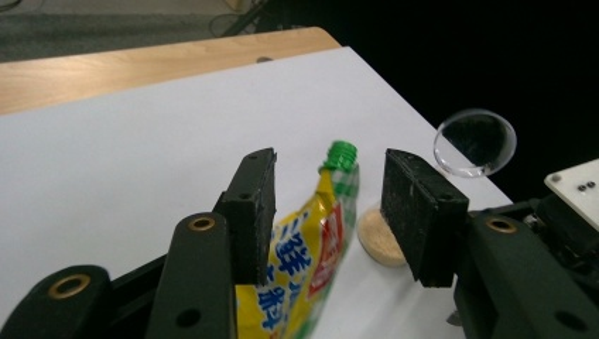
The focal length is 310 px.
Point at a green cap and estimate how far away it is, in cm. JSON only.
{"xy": [342, 154], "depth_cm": 17.2}
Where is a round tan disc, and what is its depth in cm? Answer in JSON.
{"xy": [375, 235], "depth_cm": 37.3}
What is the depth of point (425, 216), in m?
0.079
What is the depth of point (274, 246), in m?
0.175
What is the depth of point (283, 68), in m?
0.524
